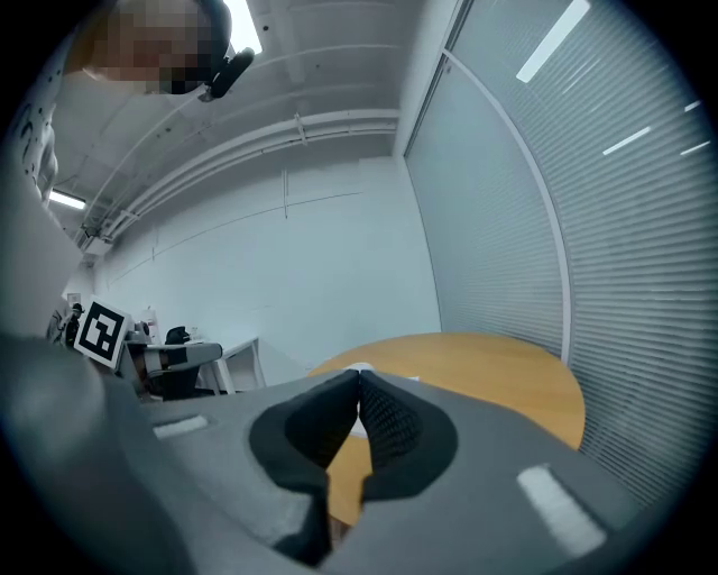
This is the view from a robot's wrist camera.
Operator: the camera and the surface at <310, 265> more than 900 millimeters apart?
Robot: Yep.
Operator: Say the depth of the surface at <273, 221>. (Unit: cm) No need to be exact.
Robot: 175 centimeters.
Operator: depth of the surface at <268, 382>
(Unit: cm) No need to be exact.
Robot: 169 centimeters.
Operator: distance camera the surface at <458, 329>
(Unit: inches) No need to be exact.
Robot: 46 inches.
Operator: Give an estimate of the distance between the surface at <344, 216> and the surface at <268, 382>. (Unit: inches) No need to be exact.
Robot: 82 inches.
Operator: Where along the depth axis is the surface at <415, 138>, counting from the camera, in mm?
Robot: 1188 millimeters.
